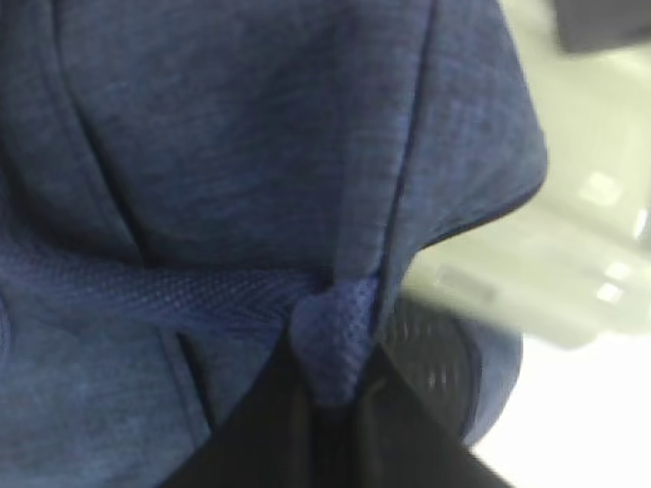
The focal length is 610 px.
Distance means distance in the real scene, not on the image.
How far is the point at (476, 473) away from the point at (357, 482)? About 0.5 inches
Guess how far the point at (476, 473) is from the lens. About 2.8 inches
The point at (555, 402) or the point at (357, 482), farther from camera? The point at (555, 402)
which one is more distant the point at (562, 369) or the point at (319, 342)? The point at (562, 369)
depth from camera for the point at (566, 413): About 14.5 inches
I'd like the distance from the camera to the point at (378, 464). About 2.9 inches
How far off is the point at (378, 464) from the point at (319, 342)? About 1.1 inches
